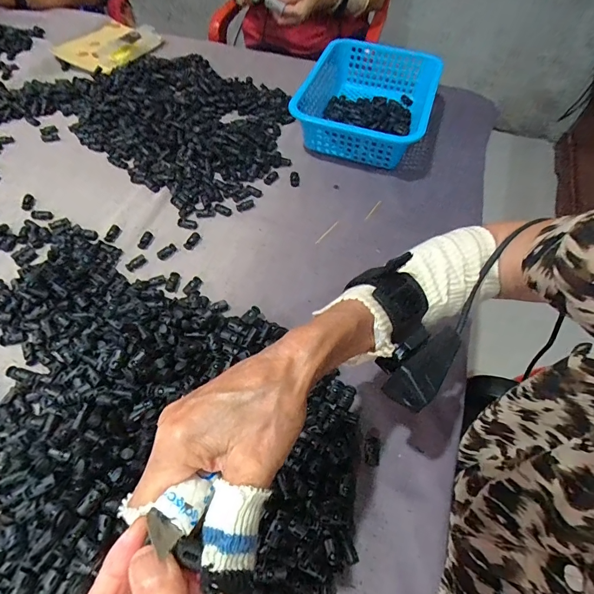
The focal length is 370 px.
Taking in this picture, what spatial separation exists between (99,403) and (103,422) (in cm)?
1.9

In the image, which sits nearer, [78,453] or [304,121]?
[78,453]

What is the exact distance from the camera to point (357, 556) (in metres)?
0.33

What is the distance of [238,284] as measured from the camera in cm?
49.8

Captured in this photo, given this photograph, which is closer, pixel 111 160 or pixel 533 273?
pixel 533 273

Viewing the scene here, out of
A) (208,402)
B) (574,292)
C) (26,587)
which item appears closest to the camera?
(208,402)

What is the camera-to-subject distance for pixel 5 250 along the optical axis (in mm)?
515

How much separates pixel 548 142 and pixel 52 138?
1.87m

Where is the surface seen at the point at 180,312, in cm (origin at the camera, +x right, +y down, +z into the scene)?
(-13.6, 1.8, 43.2)

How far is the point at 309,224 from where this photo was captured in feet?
1.86

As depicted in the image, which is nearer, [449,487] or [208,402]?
[208,402]

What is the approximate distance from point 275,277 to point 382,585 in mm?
352

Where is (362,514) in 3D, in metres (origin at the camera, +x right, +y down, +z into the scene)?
(0.063, 0.209, 0.356)

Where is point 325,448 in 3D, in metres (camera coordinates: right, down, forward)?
(0.028, 0.149, 0.364)

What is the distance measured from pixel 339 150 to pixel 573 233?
0.46 meters

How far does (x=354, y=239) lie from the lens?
553mm

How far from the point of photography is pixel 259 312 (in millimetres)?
462

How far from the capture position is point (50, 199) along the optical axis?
57.7cm

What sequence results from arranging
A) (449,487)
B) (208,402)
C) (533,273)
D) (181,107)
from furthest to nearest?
(181,107) > (449,487) > (533,273) > (208,402)

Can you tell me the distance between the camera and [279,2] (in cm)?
79.9

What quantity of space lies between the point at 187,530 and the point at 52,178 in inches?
25.16

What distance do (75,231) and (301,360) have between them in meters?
0.48

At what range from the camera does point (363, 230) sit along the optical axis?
1.838ft
